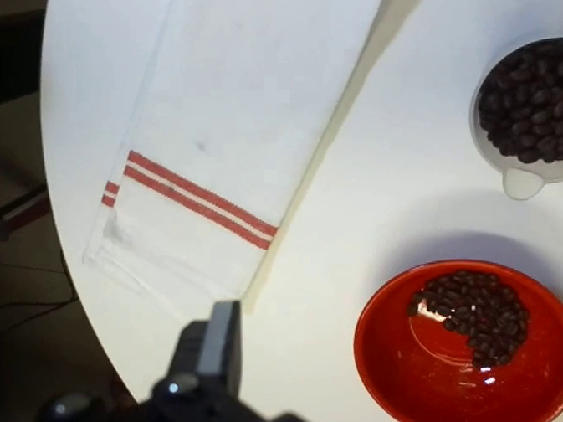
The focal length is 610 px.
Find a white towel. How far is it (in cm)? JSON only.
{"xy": [269, 12], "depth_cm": 43.6}
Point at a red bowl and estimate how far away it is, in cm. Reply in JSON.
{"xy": [463, 404], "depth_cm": 51.6}
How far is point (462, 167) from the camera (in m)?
0.456
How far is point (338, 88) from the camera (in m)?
0.448
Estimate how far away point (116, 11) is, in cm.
47.5
